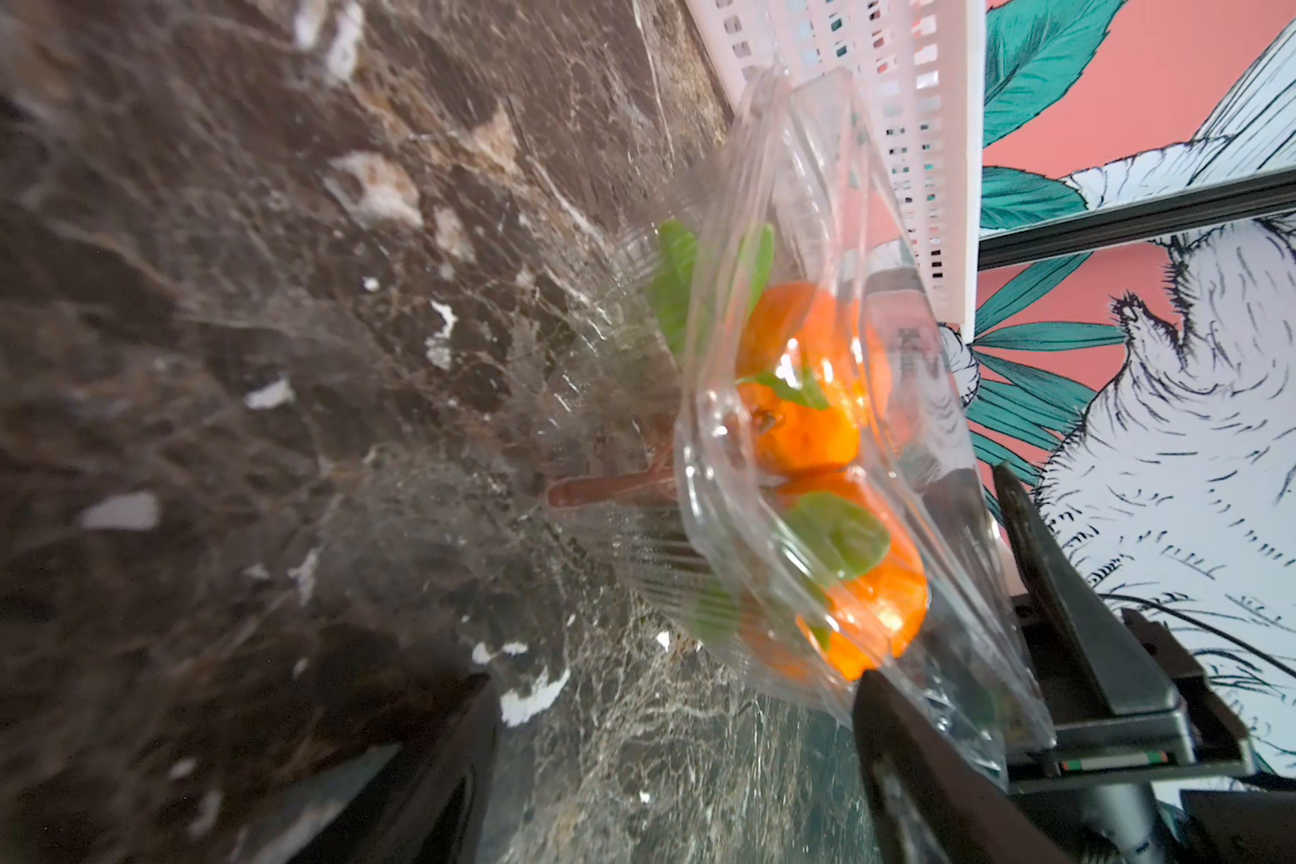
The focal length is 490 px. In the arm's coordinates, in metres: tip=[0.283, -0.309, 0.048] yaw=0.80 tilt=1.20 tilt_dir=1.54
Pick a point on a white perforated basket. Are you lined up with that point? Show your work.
White perforated basket: pixel (911, 46)
Spot straight below the gripper: (540, 674)
Error right in the picture ≈ 0.089 m
Error up in the picture ≈ 0.201 m
Picture right, in the arm's axes = (cos(yaw), sin(yaw)) = (cos(0.80), sin(0.80)) = (0.697, 0.717)
Picture up, in the arm's axes = (-sin(yaw), cos(yaw)) = (-0.717, 0.697)
Move = error right × picture right + error up × picture up = 0.089 × (0.697, 0.717) + 0.201 × (-0.717, 0.697) = (-0.082, 0.204) m
Goal = tip + move = (0.283, -0.309) + (-0.082, 0.204) = (0.201, -0.105) m
Length of the move = √((-0.082)² + 0.204²) = 0.220 m
Lined up (within 0.02 m)? 0.220 ≥ 0.02, so no
